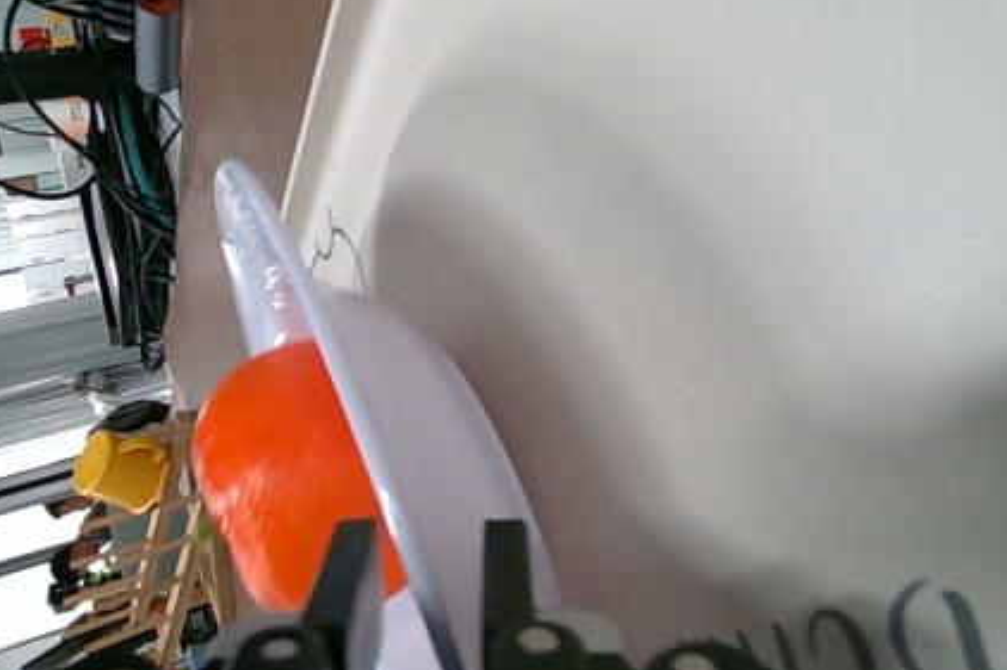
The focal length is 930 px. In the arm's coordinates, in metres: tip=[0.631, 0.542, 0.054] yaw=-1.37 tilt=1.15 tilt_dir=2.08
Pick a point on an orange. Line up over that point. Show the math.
Orange: pixel (282, 480)
Going straight down, the gripper lands at: (643, 494)
Offset right in the picture ≈ -0.055 m
Offset up in the picture ≈ -0.015 m
Picture right, in the arm's axes = (cos(yaw), sin(yaw)) = (cos(-1.37), sin(-1.37)) = (0.199, -0.980)
Picture up, in the arm's axes = (-sin(yaw), cos(yaw)) = (0.980, 0.199)
Move = offset right × picture right + offset up × picture up = -0.055 × (0.199, -0.980) + (-0.015) × (0.980, 0.199) = (-0.026, 0.051) m
New position = tip + move = (0.631, 0.542) + (-0.026, 0.051) = (0.605, 0.593) m
Distance to move = √((-0.026)² + 0.051²) = 0.057 m
Lined up to begin with (within 0.02 m)? 0.057 ≥ 0.02, so no
